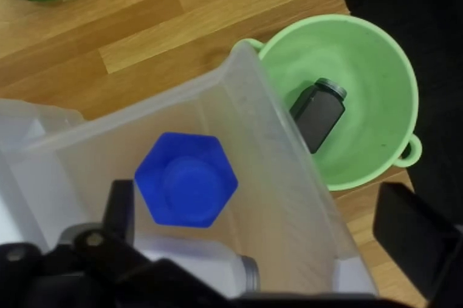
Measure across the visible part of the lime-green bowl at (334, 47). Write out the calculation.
Physical size ≈ 15.2 cm
Edge pixels: (309, 18), (391, 165)
Size in pixels = √((391 - 309)² + (165 - 18)²) = 168 px
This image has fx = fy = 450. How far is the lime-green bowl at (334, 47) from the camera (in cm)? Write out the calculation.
Distance from the camera = focal length · physical size / size in pixels = 450 · 15.2 / 168 = 40.7 cm
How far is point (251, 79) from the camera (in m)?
0.162
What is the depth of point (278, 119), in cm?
15.7
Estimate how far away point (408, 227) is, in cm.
13.8
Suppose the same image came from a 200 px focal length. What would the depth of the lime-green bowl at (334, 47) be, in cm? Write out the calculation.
Distance from the camera = focal length · physical size / size in pixels = 200 · 15.2 / 168 = 18.1 cm
